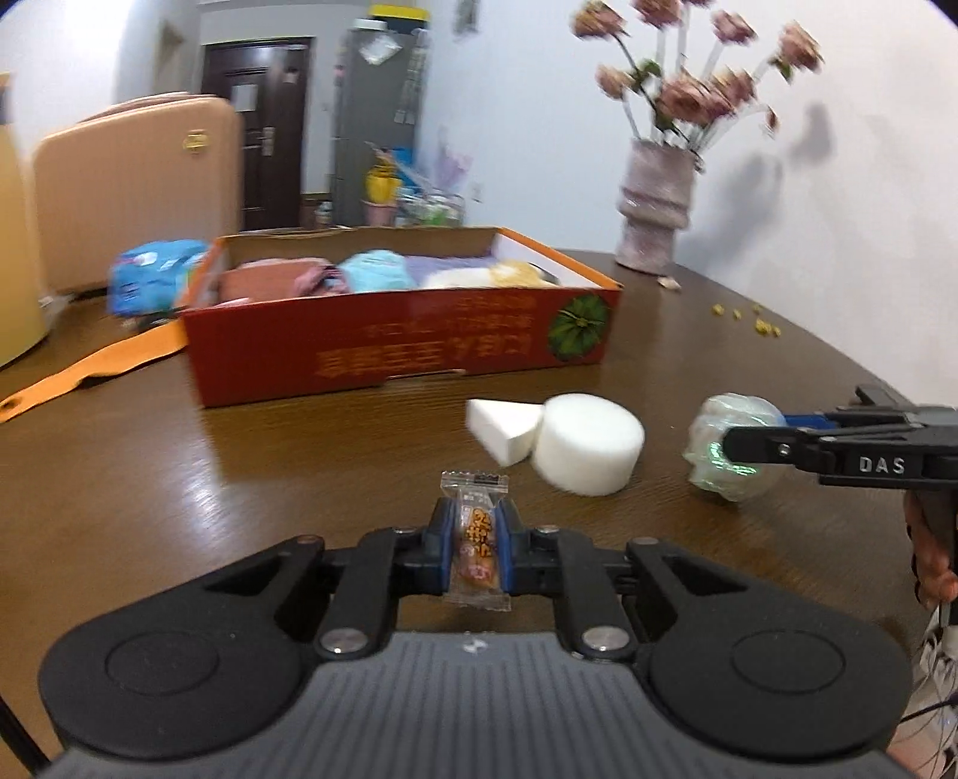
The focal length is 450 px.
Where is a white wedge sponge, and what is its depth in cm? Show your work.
Location: (500, 422)
Edge pixels: (498, 464), (505, 401)
Size in pixels = sqrt((505 - 498)^2 + (464 - 401)^2) = 63 px
Real size: about 3.7 cm
Depth = focal length * real size / size in pixels = 450 * 3.7 / 63 = 26.4 cm
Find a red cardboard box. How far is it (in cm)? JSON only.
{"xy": [394, 354], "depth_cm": 29.3}
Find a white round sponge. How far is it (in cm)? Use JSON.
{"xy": [587, 443], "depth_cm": 22.2}
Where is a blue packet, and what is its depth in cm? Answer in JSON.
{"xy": [152, 281], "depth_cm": 35.9}
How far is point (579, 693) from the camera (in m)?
0.048
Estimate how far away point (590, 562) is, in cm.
8.6
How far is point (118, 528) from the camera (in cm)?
16.2
